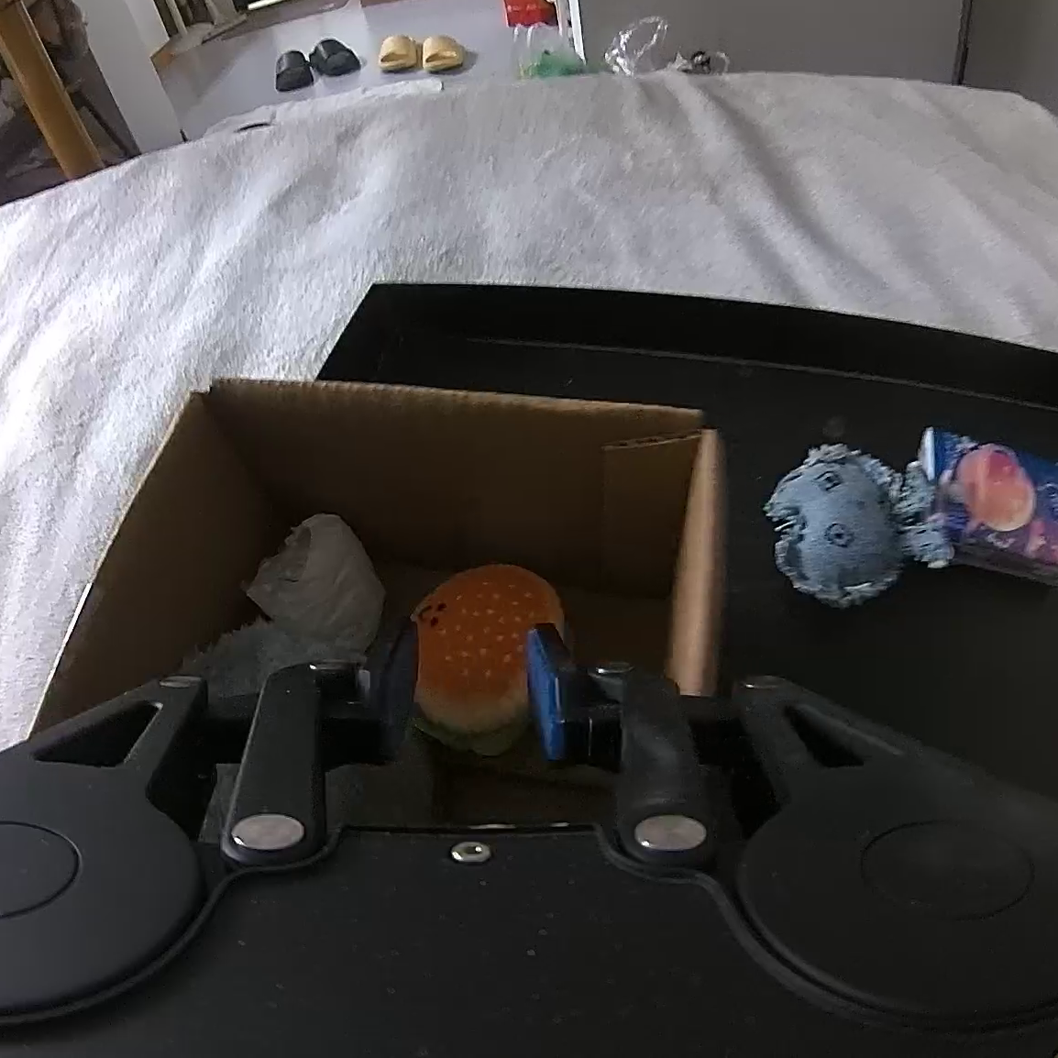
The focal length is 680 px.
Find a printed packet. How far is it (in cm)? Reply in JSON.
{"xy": [1004, 513], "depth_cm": 18.5}
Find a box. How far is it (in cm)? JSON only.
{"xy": [454, 454], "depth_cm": 17.7}
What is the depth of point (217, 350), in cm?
35.2
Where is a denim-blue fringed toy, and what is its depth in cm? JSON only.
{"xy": [834, 541], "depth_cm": 20.1}
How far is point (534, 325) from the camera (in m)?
0.290
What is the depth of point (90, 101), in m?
1.207
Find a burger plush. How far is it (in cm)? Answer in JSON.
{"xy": [486, 646], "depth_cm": 18.0}
